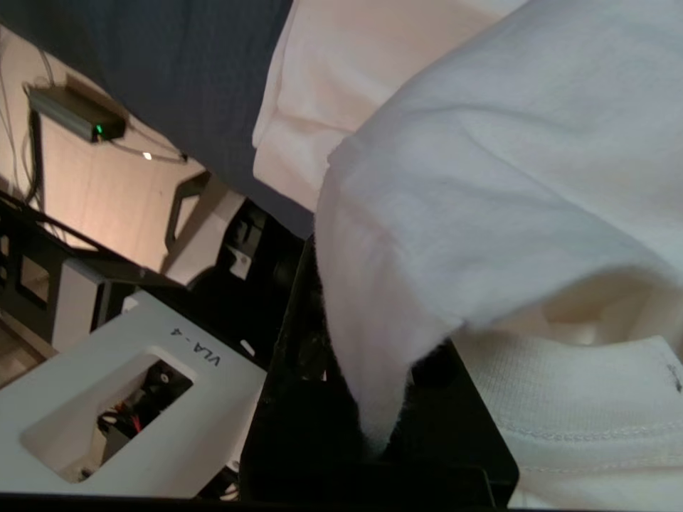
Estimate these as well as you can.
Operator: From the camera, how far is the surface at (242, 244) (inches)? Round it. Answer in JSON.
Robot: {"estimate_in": 31}
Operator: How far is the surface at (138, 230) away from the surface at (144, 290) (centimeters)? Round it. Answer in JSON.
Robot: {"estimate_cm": 88}
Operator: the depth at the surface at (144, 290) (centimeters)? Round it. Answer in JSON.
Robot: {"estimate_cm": 46}
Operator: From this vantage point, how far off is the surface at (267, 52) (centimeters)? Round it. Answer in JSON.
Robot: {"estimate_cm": 27}
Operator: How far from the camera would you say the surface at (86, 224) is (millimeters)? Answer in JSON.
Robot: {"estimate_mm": 1354}
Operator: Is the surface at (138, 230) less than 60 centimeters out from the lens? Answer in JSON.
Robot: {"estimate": false}
